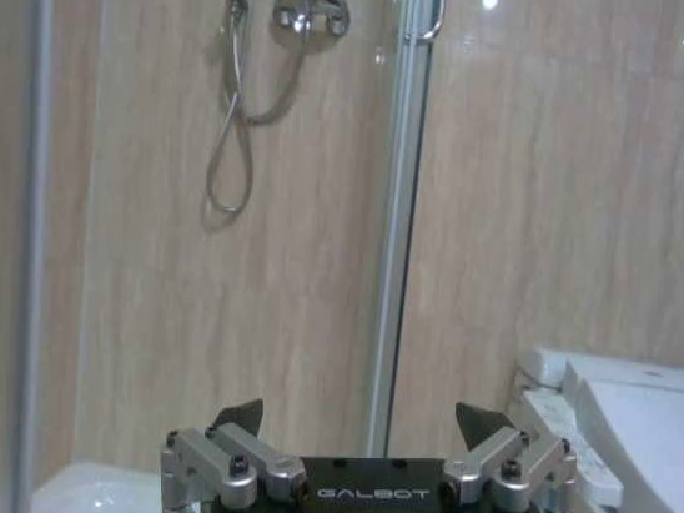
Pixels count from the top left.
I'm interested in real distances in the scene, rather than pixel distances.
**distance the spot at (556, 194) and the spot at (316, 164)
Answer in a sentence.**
The real-world distance between the spot at (556, 194) and the spot at (316, 164) is approximately 66.9 cm.

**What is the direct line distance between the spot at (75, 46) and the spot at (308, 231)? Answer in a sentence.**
The straight-line distance between the spot at (75, 46) and the spot at (308, 231) is 67.0 cm.

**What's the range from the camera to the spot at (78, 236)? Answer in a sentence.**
Measured from the camera, the spot at (78, 236) is 107.1 cm away.

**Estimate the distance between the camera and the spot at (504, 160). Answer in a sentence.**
In this image, the depth of the spot at (504, 160) is roughly 113.3 cm.

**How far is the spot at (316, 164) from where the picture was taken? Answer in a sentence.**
Measured from the camera, the spot at (316, 164) is 111.4 cm away.

